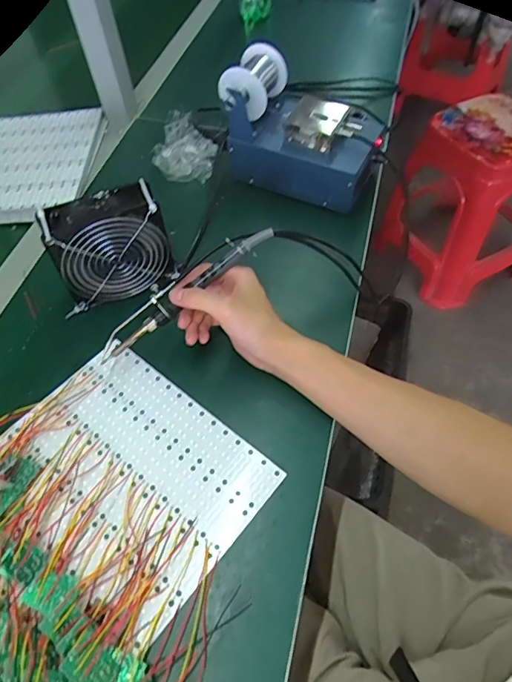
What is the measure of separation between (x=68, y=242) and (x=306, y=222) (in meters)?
0.32

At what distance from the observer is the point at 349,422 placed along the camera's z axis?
0.45 metres

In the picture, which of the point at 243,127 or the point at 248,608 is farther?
the point at 243,127

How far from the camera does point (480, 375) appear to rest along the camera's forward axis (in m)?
1.39

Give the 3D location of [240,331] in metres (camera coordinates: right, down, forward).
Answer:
(-0.015, -0.009, 0.453)

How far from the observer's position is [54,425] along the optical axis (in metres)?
0.47

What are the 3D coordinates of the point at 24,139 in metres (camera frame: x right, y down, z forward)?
(-0.358, -0.312, 0.736)

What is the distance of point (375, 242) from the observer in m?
1.25

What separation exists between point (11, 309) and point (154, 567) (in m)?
0.34

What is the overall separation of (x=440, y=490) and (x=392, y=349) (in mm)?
1059

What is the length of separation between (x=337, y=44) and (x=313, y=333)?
0.88 meters

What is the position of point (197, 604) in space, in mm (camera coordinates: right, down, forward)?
(-47, 213, 384)

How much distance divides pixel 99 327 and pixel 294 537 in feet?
1.00

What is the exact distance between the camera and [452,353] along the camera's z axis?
4.605 ft

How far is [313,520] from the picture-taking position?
1.387 feet

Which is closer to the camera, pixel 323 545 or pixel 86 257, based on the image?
pixel 86 257

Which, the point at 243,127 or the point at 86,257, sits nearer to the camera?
the point at 86,257

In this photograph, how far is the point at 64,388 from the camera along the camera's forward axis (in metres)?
0.49

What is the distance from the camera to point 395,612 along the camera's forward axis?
20.11 inches

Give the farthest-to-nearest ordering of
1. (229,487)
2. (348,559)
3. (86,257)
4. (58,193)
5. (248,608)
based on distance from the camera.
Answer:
1. (58,193)
2. (348,559)
3. (86,257)
4. (229,487)
5. (248,608)

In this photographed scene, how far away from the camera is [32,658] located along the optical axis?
345 mm

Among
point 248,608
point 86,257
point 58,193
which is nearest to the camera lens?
point 248,608

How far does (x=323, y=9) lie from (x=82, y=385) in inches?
41.85
